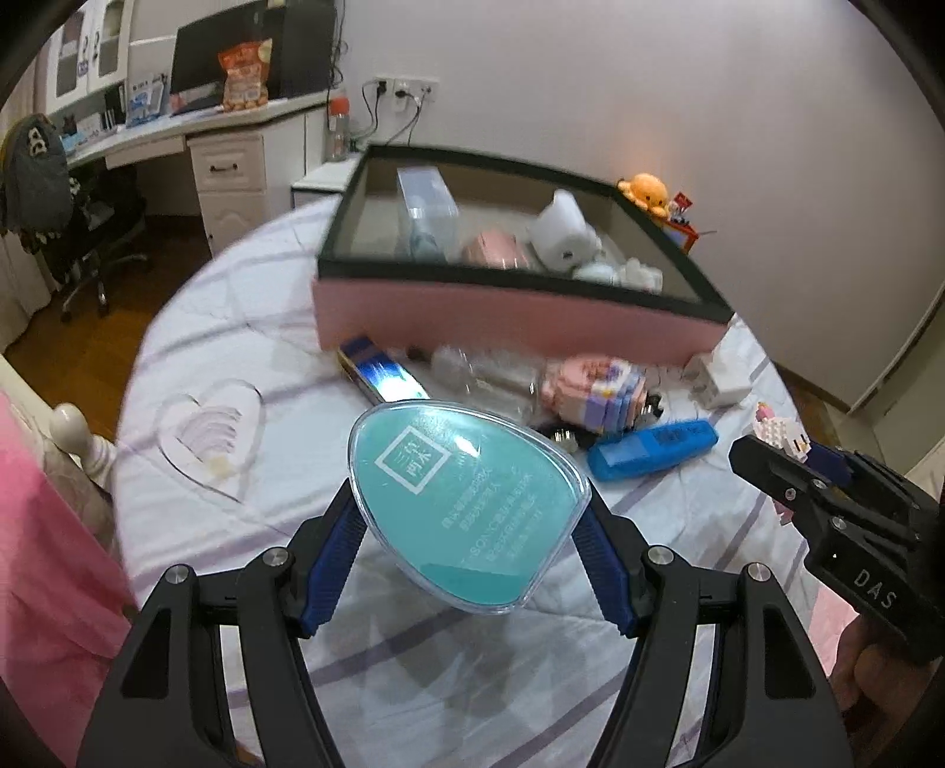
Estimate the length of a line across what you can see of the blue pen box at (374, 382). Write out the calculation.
Physical span ≈ 2.2 cm
Endpoints: (363, 394), (395, 362)
Span in pixels = √((395 - 363)² + (394 - 362)²) = 45 px
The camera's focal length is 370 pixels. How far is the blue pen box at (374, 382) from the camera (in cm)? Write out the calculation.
Depth = focal length · physical span / span in pixels = 370 · 2.2 / 45 = 18.1 cm
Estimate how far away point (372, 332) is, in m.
0.192
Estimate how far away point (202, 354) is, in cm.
17.0
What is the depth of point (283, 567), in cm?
6.8
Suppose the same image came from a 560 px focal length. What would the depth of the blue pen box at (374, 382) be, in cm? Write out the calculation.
Depth = focal length · physical span / span in pixels = 560 · 2.2 / 45 = 27.4 cm
